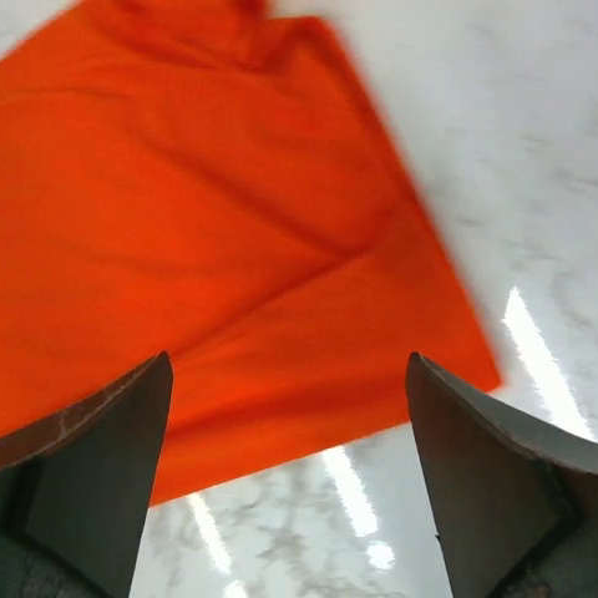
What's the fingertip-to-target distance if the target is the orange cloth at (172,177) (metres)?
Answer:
0.196 m
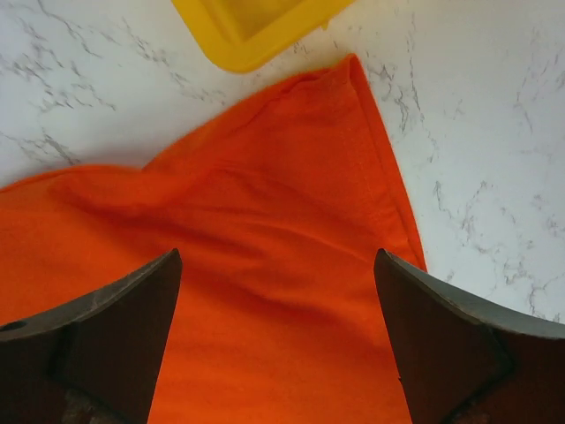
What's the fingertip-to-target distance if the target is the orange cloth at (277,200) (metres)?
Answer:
0.100 m
